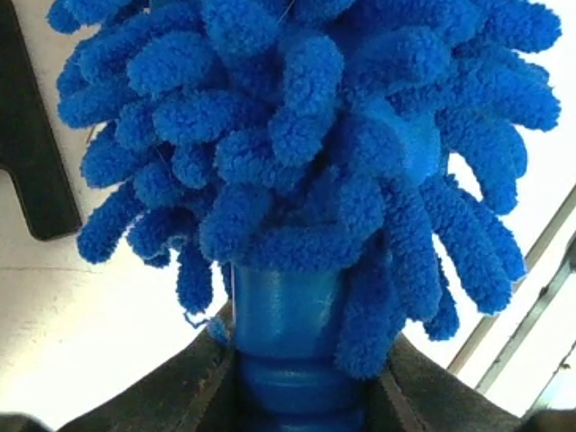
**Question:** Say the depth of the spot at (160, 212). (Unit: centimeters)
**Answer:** The range from the camera to the spot at (160, 212) is 11.6 cm.

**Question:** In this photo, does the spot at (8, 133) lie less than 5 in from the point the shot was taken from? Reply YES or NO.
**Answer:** NO

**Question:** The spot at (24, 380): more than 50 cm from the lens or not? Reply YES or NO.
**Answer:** NO

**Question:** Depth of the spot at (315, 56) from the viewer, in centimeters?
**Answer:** The depth of the spot at (315, 56) is 9.1 cm.

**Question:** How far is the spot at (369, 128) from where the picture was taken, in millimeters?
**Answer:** Relative to the camera, the spot at (369, 128) sits at a depth of 94 mm.

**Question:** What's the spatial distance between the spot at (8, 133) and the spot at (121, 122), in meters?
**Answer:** The estimated distance from the spot at (121, 122) to the spot at (8, 133) is 0.170 m.

